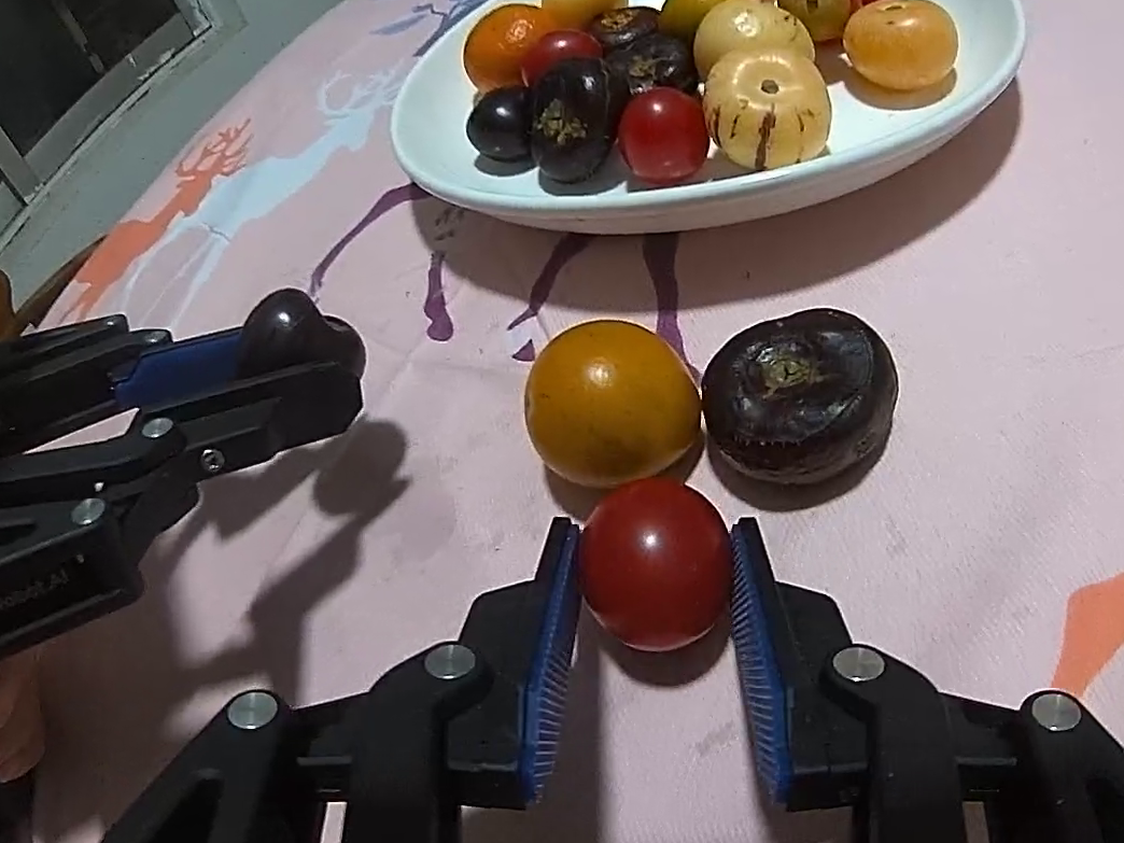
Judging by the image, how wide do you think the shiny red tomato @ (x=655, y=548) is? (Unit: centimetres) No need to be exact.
3cm.
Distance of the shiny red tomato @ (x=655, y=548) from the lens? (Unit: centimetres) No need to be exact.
11cm.
